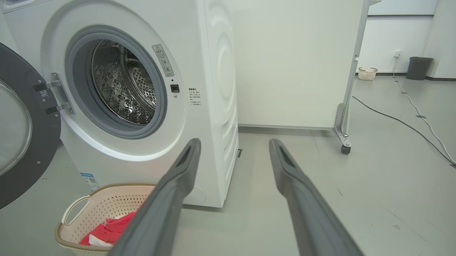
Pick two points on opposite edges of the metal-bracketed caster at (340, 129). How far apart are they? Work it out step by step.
Physical size ≈ 26.6 cm
Edge pixels: (337, 108), (345, 153)
Size in pixels = √((345 − 337)² + (153 − 108)²) = 46 px
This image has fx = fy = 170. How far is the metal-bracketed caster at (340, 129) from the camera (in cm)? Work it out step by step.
Distance from the camera = focal length × physical size ÷ size in pixels = 170 × 26.6 ÷ 46 = 98.3 cm
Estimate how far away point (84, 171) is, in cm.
69.5
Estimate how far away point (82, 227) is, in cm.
54.2
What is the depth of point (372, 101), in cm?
170.5
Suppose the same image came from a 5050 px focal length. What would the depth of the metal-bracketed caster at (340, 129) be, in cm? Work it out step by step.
Distance from the camera = focal length × physical size ÷ size in pixels = 5050 × 26.6 ÷ 46 = 2920.2 cm
